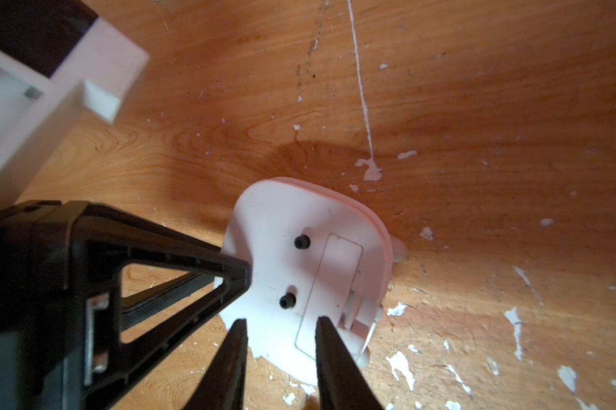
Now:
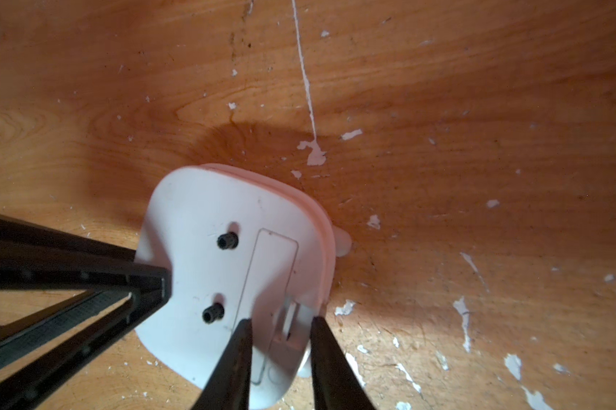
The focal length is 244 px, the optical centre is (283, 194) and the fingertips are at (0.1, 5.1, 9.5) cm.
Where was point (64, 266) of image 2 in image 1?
[186, 253]
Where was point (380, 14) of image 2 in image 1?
[435, 49]
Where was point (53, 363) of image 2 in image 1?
[175, 326]
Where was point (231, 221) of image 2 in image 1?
[304, 226]
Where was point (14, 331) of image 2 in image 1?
[135, 302]
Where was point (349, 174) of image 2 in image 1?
[404, 189]
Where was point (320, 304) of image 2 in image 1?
[379, 302]
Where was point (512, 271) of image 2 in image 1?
[567, 287]
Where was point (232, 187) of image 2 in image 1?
[306, 198]
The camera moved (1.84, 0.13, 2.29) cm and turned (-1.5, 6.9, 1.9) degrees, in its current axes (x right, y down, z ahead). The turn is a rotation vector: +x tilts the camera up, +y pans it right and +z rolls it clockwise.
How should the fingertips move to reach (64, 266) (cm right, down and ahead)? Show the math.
In image 1: (186, 253)
Lens distortion: small
Corrected for the turn = (186, 253) rotated by (1.5, -6.9, -1.9) degrees = (153, 253)
Disparity in x = 153 - 64 = 89 px
Pixels from centre = 153 - 283 = -130 px
Depth = (focal length · move right - pixels from centre · move ahead) / disparity = (244 · 1.84 - (-130) · 2.29) / 89 = (448.96 - (-297.7)) / 89 = 746.66 / 89 = 8.4 cm
Right of the camera = (x - centre x) · depth / focal length = (64 - 283) · 8.4 / 244 = -7.5 cm
Down from the camera = (y - centre y) · depth / focal length = (266 - 194) · 8.4 / 244 = 2.5 cm
Offset = (right, down, depth) - fingertips = (-7.5, 2.5, 8.4) - (0.1, 5.1, 9.5) = (-7.6, -2.6, -1.1) cm
Between the fingers? no
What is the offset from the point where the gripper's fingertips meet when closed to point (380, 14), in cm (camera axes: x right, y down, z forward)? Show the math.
In image 1: (435, 49)
Lens distortion: small
Corrected for the turn = (435, 49) rotated by (1.5, -6.9, -1.9) degrees = (394, 45)
Disparity in y = 45 - 14 = 31 px
Pixels from centre = 45 - 194 = -149 px
Depth = (focal length · move down - pixels from centre · move ahead) / disparity = (244 · 0.13 - (-149) · 2.29) / 31 = (31.72 - (-341.21)) / 31 = 372.93 / 31 = 12.0 cm
Right of the camera ≈ 4.8 cm
Down from the camera ≈ -8.3 cm
Offset = (right, down, depth) - fingertips = (4.8, -8.3, 12.0) - (0.1, 5.1, 9.5) = (4.7, -13.4, 2.5) cm
Between the fingers? no
